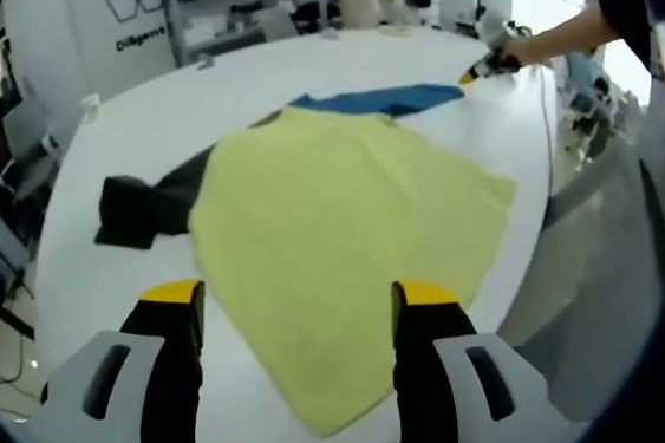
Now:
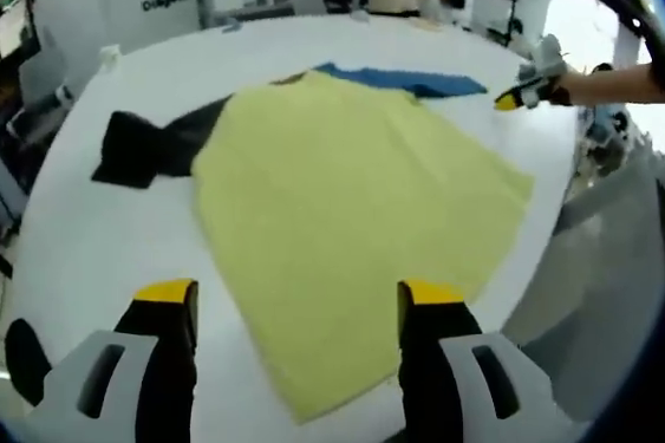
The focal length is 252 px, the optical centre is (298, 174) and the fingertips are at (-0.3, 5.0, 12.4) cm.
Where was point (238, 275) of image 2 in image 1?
[243, 317]
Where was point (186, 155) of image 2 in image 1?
[180, 212]
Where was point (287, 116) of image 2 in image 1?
[270, 160]
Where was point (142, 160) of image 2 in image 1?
[140, 222]
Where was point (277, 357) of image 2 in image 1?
[286, 380]
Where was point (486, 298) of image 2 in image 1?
[477, 304]
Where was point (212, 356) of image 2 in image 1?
[228, 386]
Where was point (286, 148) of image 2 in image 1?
[272, 193]
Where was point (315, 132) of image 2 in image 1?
[298, 174]
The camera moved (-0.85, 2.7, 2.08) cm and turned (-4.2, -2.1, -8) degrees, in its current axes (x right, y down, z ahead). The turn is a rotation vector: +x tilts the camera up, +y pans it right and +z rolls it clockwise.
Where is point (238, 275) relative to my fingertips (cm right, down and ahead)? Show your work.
In image 1: (243, 317)
Lens distortion: too large to triangulate
Depth by eye ≈ 17.7 cm
Right of the camera ≈ -4.6 cm
Down from the camera ≈ 7.7 cm
From the fingertips = (right, down, depth) - fingertips = (-4.6, 7.7, 17.7) - (-0.3, 5.0, 12.4) = (-4.3, 2.7, 5.3) cm
Between the fingers? no
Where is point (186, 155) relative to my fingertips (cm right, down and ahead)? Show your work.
In image 1: (180, 212)
Lens distortion: too large to triangulate
Depth by eye ≈ 26.2 cm
Right of the camera ≈ -12.7 cm
Down from the camera ≈ -2.1 cm
From the fingertips = (right, down, depth) - fingertips = (-12.7, -2.1, 26.2) - (-0.3, 5.0, 12.4) = (-12.4, -7.1, 13.8) cm
Between the fingers? no
